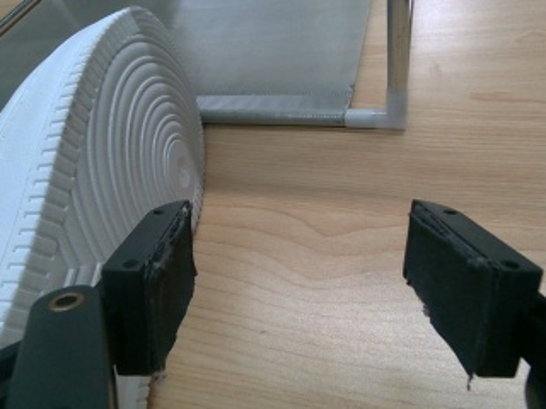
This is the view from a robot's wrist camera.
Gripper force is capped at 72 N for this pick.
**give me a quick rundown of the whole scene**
Two black gripper fingers are open over a light wood-grain surface. A white item that looks like a shoe, with a ridged sole, stands at the left. Behind it is a grey sheet on a tubular frame.

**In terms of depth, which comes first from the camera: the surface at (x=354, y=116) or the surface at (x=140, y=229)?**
The surface at (x=140, y=229).

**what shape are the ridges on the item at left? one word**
Circular

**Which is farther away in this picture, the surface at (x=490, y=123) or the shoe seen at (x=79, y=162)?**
The surface at (x=490, y=123).

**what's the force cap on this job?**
The gripper force cap is 72 N.

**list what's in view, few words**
gripper fingers, white ridged item, grey sheet, tubular frame, wood-grain surface

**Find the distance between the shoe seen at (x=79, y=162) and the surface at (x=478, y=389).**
16.6 cm.

